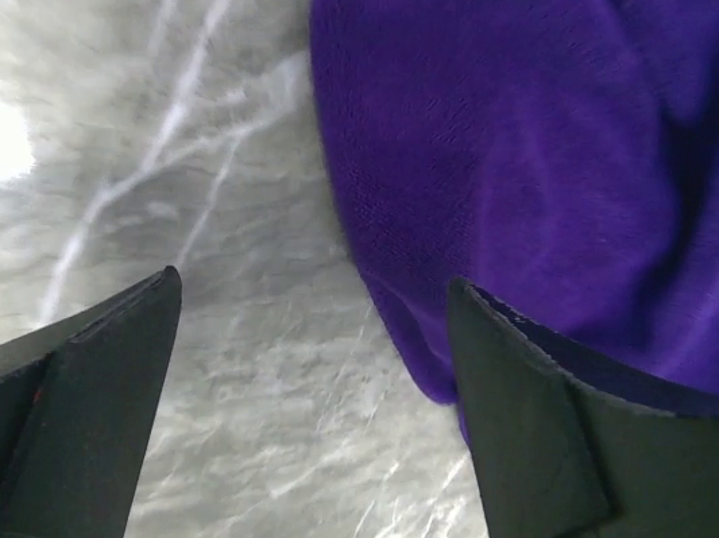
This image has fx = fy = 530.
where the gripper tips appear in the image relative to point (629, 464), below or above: Above.
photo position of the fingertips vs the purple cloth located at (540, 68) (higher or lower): Lower.
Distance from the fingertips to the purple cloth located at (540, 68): 4.0 inches.
